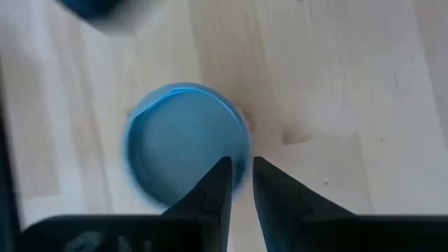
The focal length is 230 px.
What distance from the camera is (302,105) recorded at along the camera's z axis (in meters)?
0.151

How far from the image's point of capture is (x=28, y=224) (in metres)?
0.201

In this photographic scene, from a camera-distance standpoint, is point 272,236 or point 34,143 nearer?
point 272,236

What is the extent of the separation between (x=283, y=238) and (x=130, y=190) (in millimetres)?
149

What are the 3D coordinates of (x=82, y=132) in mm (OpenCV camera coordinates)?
(-117, 7, 187)

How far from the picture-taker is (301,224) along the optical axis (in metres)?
0.050

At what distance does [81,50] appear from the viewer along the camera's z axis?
0.608 ft

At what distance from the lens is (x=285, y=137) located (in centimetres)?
15.3

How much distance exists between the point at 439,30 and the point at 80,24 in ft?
0.830

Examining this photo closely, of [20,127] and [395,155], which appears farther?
[20,127]

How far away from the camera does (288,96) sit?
0.153 metres

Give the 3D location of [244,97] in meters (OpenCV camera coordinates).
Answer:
(0.015, -0.019, 0.159)

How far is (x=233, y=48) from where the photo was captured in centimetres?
16.0

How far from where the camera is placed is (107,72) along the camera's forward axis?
181 millimetres

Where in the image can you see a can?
(187, 143)

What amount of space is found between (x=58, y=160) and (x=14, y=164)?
49 millimetres

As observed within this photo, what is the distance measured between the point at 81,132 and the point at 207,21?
136 mm

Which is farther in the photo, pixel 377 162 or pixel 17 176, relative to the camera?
pixel 17 176
